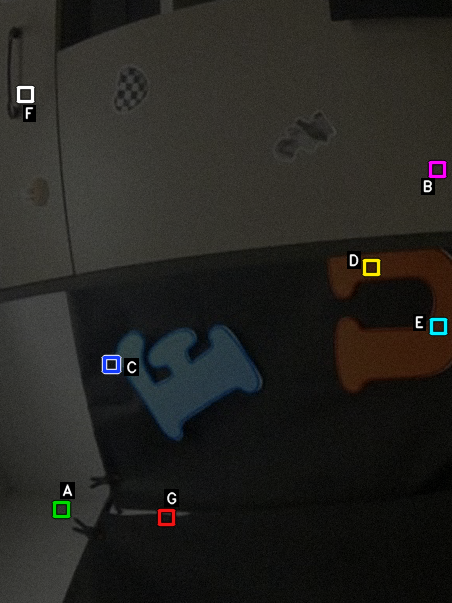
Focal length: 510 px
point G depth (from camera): 1.07 m.
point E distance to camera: 0.93 m.
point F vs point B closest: Point B.
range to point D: 0.96 m.
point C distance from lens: 1.17 m.
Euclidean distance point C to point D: 0.71 m.
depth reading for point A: 1.71 m.
